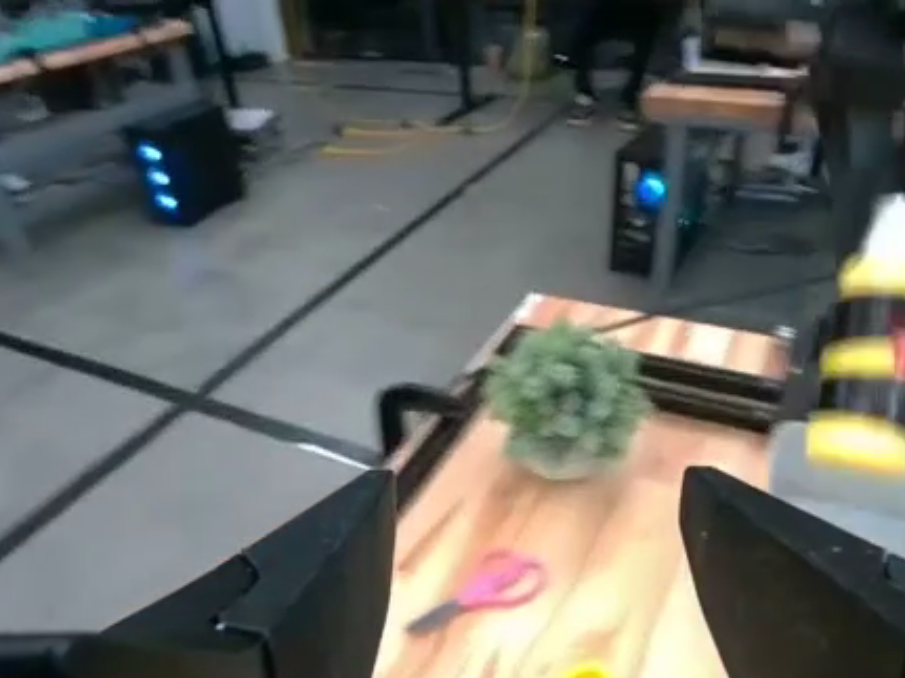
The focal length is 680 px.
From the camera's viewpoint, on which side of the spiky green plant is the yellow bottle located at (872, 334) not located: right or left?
left
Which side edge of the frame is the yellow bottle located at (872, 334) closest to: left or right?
right
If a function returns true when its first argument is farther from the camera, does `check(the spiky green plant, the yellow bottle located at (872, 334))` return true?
yes
